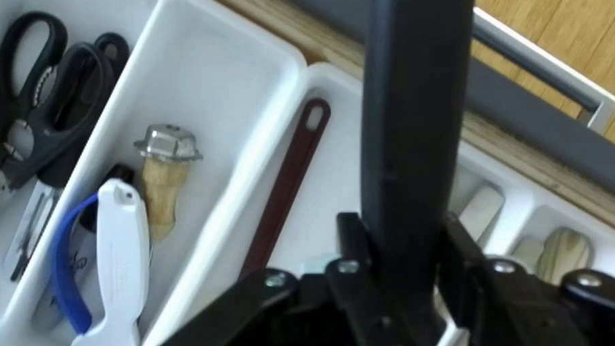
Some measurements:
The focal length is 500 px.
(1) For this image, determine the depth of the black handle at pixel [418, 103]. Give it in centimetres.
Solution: ~13.5 centimeters
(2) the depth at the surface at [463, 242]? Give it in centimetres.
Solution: ~14.5 centimeters
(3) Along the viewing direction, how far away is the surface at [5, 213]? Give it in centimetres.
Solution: ~34.5 centimeters
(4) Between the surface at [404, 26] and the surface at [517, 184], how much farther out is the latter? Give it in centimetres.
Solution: ~22.3 centimeters
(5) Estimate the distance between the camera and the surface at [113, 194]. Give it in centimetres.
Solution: ~31.2 centimeters
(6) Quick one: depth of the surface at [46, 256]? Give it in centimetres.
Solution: ~33.1 centimeters
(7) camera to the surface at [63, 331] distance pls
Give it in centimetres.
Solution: ~35.2 centimeters
